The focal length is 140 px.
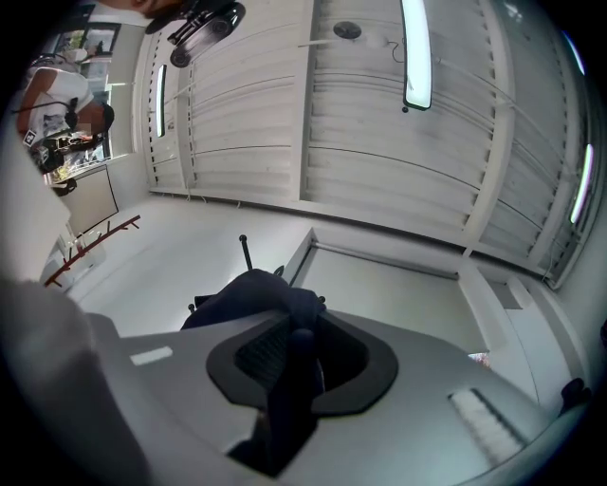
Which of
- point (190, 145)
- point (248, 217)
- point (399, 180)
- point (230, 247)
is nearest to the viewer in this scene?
point (230, 247)

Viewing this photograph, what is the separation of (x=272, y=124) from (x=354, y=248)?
1.45 meters

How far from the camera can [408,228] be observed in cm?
112.1

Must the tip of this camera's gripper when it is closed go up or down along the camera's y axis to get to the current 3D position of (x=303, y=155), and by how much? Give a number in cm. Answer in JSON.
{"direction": "up", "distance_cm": 80.0}

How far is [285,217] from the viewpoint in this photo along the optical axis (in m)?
1.41

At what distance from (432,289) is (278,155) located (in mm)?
1866

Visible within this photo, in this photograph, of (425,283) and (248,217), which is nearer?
(425,283)

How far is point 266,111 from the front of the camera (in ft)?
3.69

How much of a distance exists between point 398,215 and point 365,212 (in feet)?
1.27

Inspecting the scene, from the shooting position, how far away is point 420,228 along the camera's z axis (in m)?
1.08

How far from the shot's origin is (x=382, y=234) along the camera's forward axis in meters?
1.21

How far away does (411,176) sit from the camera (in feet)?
3.41

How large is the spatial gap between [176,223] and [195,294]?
3.543 ft

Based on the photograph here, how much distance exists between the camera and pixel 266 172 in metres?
1.44

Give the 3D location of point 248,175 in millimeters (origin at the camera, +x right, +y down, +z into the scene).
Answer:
(-663, -759, 1522)

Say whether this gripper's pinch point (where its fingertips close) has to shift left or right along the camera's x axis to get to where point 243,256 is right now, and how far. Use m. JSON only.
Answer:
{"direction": "left", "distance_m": 0.394}

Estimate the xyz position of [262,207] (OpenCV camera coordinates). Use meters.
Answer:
(-0.505, -0.380, 1.596)

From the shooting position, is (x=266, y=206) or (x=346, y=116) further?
(x=266, y=206)

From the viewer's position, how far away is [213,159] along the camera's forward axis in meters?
1.56

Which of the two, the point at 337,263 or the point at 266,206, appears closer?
the point at 337,263

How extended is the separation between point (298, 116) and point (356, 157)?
0.60 m

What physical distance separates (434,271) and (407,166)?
3.256 ft

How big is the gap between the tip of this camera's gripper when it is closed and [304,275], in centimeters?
92.3

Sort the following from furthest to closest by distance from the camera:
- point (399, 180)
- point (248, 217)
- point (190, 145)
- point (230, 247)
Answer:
point (190, 145)
point (248, 217)
point (399, 180)
point (230, 247)

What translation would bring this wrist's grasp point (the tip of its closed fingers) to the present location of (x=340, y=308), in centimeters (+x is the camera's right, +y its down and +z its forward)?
(21.6, 35.2, 69.0)

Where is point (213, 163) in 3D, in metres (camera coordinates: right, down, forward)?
(-1.228, -1.022, 1.588)

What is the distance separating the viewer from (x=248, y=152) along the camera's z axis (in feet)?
4.58
